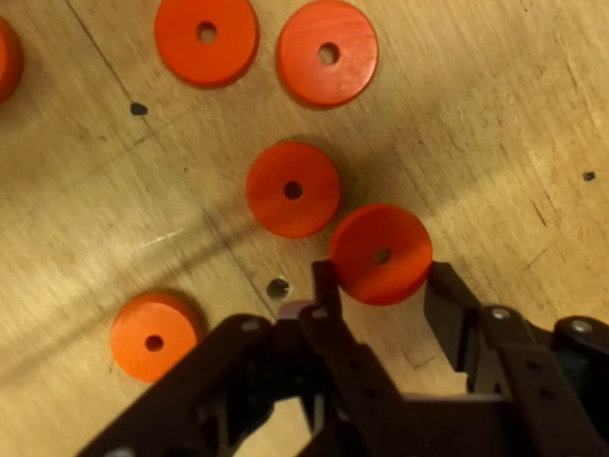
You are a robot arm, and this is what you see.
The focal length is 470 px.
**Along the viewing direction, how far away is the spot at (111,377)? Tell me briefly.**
7.6 inches or so.

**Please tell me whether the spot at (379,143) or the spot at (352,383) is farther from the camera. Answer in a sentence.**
The spot at (379,143) is the farther one.

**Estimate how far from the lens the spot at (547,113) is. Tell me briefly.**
7.0 inches, roughly.

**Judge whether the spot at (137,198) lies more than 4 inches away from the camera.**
Yes.

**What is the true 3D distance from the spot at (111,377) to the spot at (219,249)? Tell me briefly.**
Looks like 2.8 inches.

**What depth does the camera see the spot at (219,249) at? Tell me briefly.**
Depth: 7.3 inches.

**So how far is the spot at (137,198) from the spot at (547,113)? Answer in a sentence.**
That's roughly 6.3 inches.

